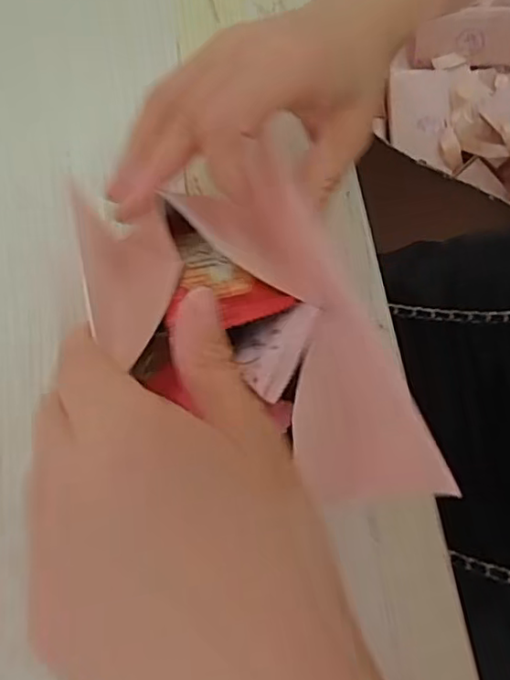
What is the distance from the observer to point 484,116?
0.772 meters

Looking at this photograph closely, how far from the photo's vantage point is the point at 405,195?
23.85 inches

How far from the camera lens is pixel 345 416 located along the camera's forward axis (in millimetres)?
310

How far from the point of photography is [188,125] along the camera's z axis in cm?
23.0

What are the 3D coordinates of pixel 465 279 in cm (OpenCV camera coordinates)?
(16.7, -5.4, 47.3)

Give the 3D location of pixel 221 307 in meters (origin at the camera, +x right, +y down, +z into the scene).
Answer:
(-0.013, -0.017, 0.257)

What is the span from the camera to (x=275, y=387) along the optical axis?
257mm

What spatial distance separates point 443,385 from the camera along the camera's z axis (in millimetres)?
426

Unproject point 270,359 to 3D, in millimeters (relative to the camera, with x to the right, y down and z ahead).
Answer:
(7, 4, 262)

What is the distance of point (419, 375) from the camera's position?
43.2cm

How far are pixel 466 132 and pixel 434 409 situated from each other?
1.776ft

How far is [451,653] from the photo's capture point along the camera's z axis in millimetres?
293

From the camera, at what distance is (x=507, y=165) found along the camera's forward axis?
84.2 centimetres
